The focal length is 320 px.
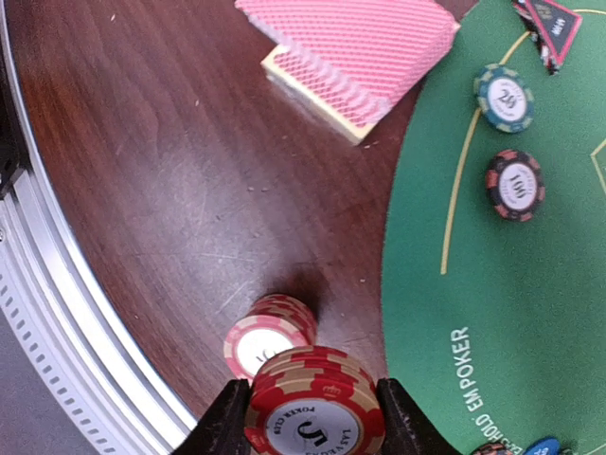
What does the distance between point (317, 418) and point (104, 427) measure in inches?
9.40

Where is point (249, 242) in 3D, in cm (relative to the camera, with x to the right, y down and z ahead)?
(-3.2, 0.9, 17.6)

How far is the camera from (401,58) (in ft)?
0.426

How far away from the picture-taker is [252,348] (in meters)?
0.136

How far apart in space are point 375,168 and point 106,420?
27.6cm

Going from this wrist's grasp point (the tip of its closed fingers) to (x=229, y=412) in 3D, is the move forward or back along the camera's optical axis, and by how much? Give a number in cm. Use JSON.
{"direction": "back", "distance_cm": 2.1}

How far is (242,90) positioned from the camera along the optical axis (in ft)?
0.552

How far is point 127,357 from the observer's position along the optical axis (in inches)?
7.34

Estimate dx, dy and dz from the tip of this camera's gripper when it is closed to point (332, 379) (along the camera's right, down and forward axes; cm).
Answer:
(0.5, -1.5, -1.6)

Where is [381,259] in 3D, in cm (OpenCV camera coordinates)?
(4.0, 1.9, 17.4)

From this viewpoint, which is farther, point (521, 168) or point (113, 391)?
point (113, 391)

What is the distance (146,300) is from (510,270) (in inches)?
8.96

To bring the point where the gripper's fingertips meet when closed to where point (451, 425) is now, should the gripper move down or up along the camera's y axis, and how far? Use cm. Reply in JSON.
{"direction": "down", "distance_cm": 8.6}

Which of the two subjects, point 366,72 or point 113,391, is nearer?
point 366,72

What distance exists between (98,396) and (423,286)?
250 mm

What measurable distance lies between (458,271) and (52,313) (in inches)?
11.23

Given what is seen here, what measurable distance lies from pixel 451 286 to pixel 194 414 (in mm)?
190

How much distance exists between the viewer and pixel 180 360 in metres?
0.185

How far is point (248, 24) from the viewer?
164 mm

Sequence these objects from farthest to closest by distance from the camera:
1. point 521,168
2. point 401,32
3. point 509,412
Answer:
point 509,412 → point 521,168 → point 401,32

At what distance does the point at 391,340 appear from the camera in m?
0.176

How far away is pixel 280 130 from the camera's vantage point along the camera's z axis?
169 mm

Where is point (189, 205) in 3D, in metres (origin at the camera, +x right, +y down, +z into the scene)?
(-0.067, -0.011, 0.175)

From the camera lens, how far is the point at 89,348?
0.613 feet

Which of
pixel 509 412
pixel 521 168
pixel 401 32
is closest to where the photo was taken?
pixel 401 32

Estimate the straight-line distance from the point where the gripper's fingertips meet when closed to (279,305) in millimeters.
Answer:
63

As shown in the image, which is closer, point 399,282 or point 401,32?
point 401,32
